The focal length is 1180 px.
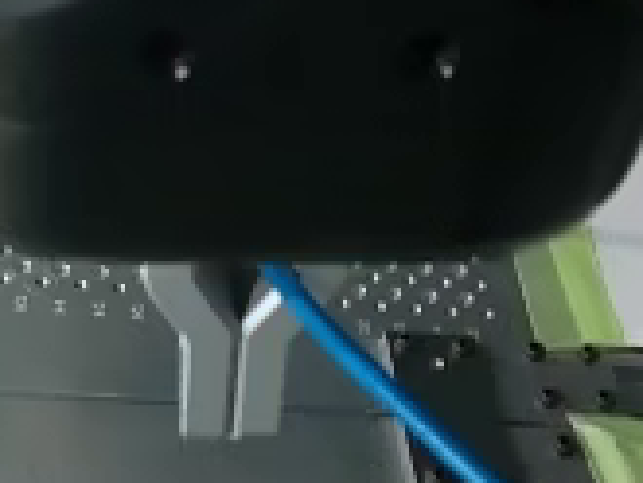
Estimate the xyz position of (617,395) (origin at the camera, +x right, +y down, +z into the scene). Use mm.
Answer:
(153, 82, 646)

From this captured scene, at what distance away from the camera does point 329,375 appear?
600 mm

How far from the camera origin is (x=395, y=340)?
24.42 inches

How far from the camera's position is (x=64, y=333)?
22.56 inches

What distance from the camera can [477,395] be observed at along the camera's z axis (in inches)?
24.06

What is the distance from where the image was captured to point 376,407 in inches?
23.39

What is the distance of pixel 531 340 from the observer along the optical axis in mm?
652

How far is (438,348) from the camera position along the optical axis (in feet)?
2.046

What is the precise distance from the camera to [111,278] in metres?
0.606

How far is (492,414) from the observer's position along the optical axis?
1.990ft
